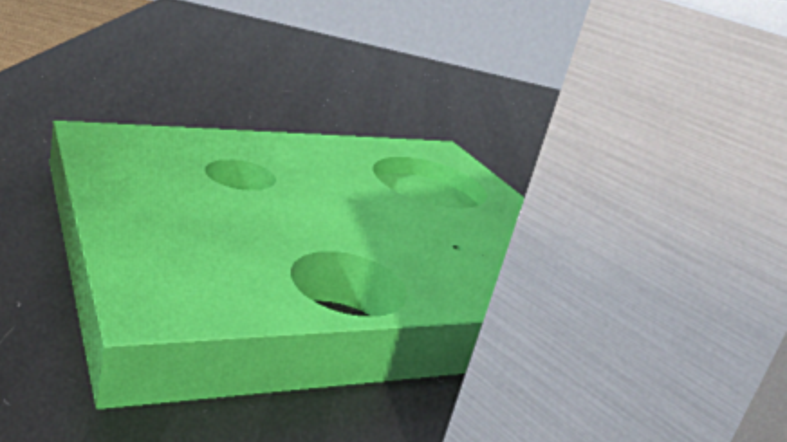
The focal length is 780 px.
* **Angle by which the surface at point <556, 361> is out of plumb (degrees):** 0
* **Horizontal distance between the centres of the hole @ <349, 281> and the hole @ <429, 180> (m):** 0.11
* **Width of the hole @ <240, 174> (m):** 0.03
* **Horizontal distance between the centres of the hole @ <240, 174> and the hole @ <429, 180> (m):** 0.09
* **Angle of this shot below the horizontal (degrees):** 24
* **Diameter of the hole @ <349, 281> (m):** 0.04
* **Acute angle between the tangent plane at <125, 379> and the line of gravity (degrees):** 0
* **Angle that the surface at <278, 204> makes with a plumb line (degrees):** 90
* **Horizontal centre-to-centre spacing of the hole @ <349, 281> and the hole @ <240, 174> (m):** 0.08
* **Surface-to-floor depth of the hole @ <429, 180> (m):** 0.01
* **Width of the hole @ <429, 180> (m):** 0.05
